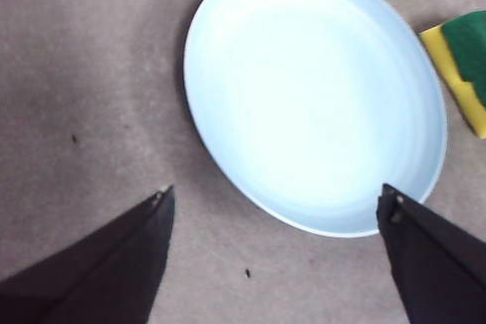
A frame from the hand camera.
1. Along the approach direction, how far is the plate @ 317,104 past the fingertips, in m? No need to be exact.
0.19
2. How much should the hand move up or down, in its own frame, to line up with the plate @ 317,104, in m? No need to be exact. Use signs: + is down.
0.04
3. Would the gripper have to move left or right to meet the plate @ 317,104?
right
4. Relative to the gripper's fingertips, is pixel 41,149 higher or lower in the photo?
higher
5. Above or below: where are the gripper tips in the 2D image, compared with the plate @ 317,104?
below
